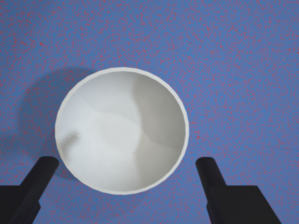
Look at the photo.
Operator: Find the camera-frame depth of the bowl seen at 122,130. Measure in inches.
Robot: approximately 7.4 in
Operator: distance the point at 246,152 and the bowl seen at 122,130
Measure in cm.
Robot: approximately 13.7 cm
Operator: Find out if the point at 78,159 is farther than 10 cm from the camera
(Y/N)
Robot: Y
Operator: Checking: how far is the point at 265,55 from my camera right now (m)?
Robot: approximately 0.193 m
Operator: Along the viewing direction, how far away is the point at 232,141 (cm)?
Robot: approximately 20.7 cm
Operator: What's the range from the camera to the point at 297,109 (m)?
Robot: approximately 0.207 m
